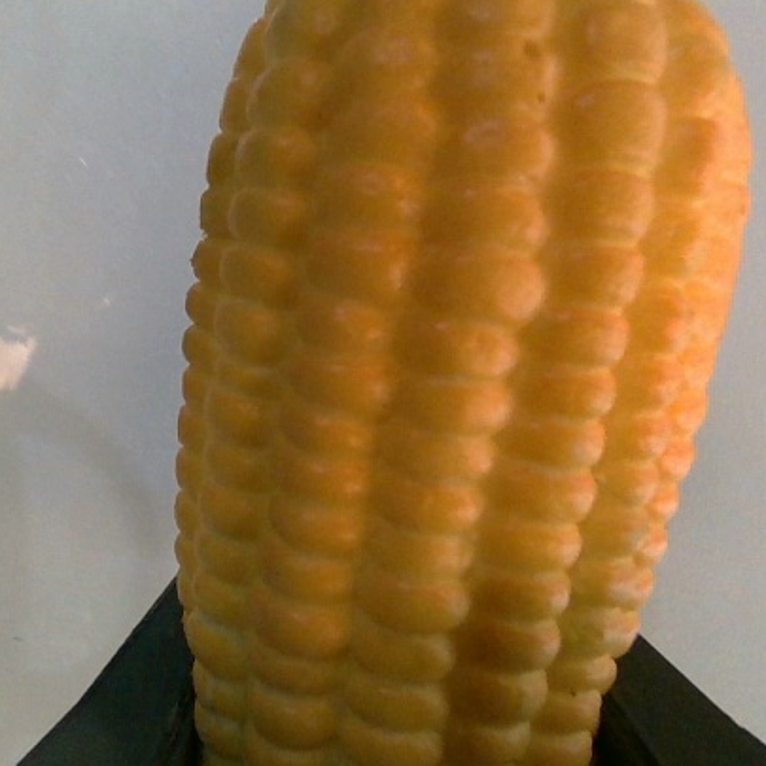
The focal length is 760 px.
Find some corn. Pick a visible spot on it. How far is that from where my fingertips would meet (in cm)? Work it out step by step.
Where the fingertips would meet: at (365, 544), depth ≈ 10.0 cm
Corn: at (477, 197), depth ≈ 5.5 cm
Ahead = object depth - fingertip depth = 5.5 - 10.0 = -4.5 cm
Right of the fingertips ≈ 0.5 cm
Down from the fingertips ≈ -3.5 cm
Total distance = sqrt(ahead^2 + right^2 + down^2) = sqrt((-4.5)^2 + 0.5^2 + (-3.5)^2) = 5.7 cm
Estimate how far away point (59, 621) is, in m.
0.191
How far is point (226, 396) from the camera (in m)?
0.062
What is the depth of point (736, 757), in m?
0.062
